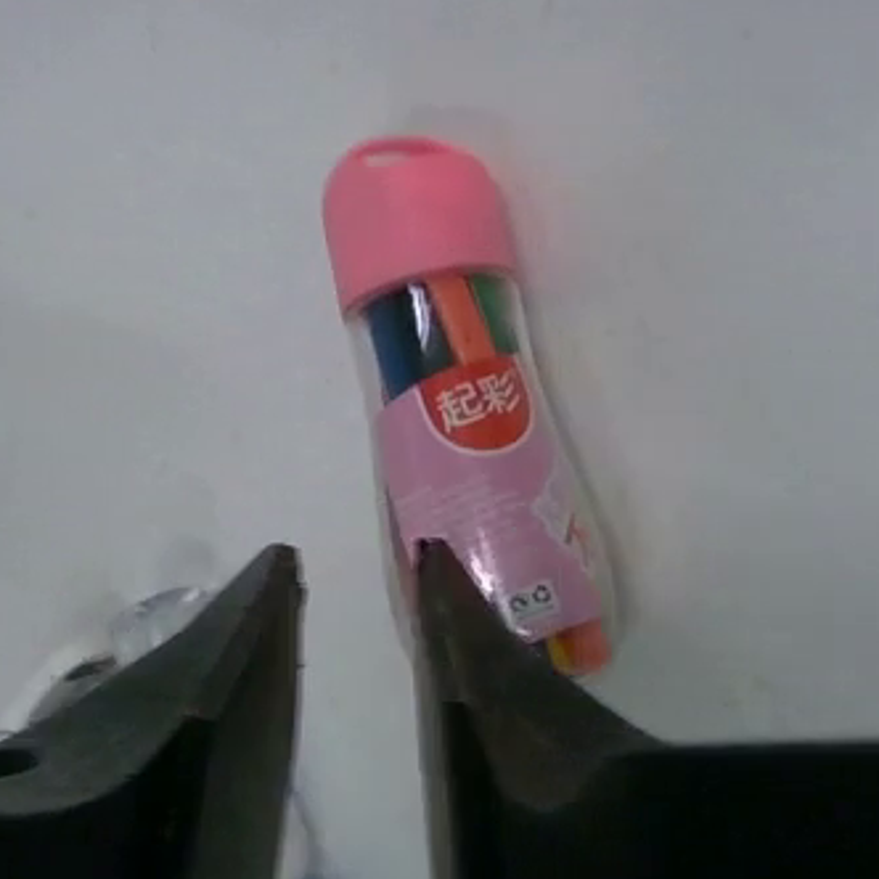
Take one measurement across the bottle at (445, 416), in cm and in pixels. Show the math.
True size: about 4.0 cm
Endpoints: (373, 437), (539, 389)
Size in the image = sqrt((539 - 373)^2 + (437 - 389)^2) = 173 px
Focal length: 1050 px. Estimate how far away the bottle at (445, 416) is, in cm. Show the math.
Depth = focal length * true size / size in the image = 1050 * 4.0 / 173 = 24.3 cm
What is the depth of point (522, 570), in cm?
22.2
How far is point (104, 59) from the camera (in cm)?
36.9
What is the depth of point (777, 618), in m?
0.227
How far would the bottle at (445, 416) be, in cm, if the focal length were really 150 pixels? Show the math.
Depth = focal length * true size / size in the image = 150 * 4.0 / 173 = 3.5 cm
